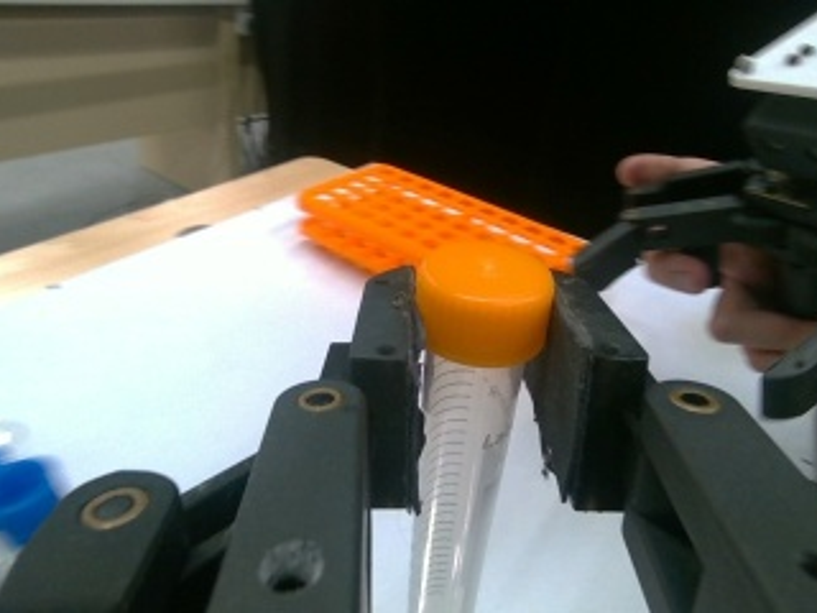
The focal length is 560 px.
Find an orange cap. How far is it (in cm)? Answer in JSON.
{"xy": [486, 287], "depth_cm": 9.5}
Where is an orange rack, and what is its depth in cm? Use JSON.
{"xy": [384, 213], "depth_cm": 46.3}
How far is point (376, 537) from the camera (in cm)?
26.9
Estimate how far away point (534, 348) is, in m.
0.097
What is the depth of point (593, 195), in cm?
110.6
